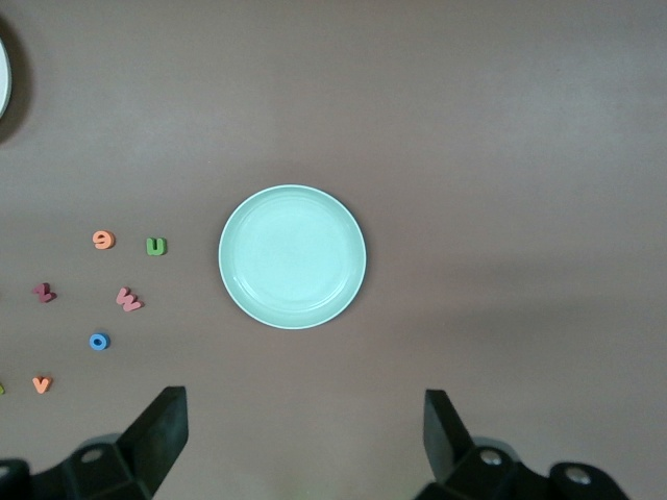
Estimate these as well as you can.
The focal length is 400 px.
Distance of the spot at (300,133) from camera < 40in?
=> yes
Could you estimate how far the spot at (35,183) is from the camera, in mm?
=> 551mm
